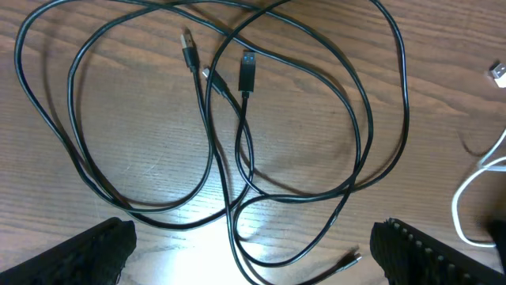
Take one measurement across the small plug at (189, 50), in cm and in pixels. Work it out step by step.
Real size ≈ 4.1 cm
Opposite edges: (183, 29), (195, 70)
Size in pixels = √((195 − 183)² + (70 − 29)²) = 43 px
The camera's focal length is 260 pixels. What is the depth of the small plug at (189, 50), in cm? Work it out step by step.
Distance = focal length × real size ÷ size in pixels = 260 × 4.1 ÷ 43 = 24.8 cm
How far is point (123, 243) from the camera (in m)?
0.094
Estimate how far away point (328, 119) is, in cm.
27.7
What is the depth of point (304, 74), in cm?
26.5
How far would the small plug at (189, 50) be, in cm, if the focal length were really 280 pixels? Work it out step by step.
Distance = focal length × real size ÷ size in pixels = 280 × 4.1 ÷ 43 = 26.7 cm
